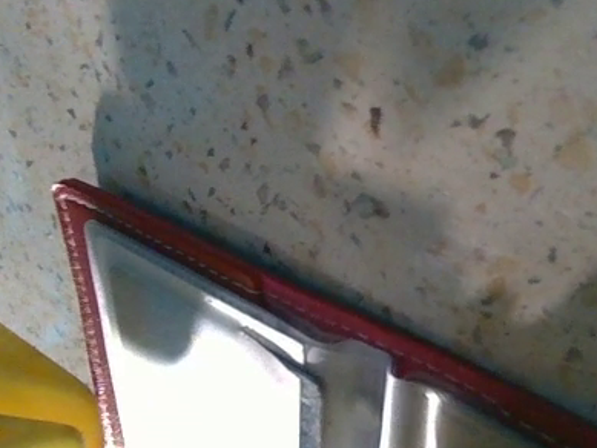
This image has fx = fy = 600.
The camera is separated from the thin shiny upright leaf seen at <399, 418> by 8.3 cm.
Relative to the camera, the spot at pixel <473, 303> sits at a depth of 7.5 cm.
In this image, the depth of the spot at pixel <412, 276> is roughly 8.1 cm.
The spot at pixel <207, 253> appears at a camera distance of 10.6 cm.
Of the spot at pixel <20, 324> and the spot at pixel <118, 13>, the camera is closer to the spot at pixel <118, 13>.
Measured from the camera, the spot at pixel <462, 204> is 7.1 cm away.
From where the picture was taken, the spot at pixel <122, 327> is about 13.1 cm away.
